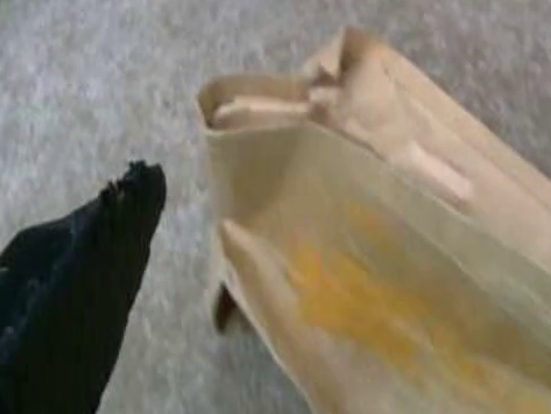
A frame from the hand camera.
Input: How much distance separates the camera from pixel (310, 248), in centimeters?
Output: Around 15.4 cm
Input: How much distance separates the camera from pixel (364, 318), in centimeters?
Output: Around 14.6 cm
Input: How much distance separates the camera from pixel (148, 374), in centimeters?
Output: Around 21.4 cm
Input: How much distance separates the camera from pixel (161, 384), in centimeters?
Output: Around 21.1 cm
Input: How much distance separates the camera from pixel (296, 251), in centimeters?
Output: Around 15.7 cm
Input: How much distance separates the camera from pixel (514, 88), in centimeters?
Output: Around 21.6 cm
